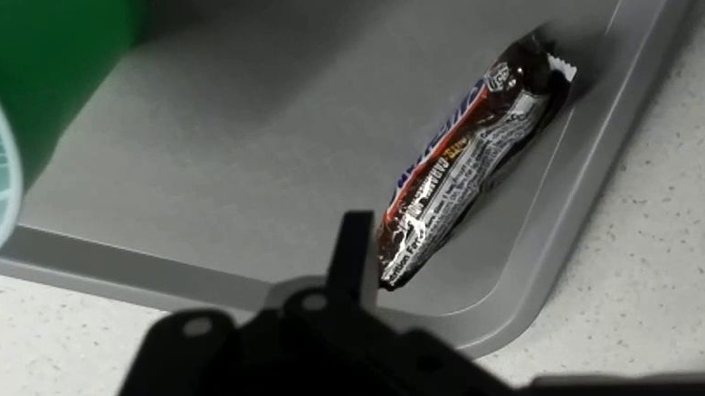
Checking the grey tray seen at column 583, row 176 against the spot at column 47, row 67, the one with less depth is the spot at column 47, row 67.
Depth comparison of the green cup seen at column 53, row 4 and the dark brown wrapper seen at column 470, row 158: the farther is the dark brown wrapper.
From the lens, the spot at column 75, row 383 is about 0.393 meters away.
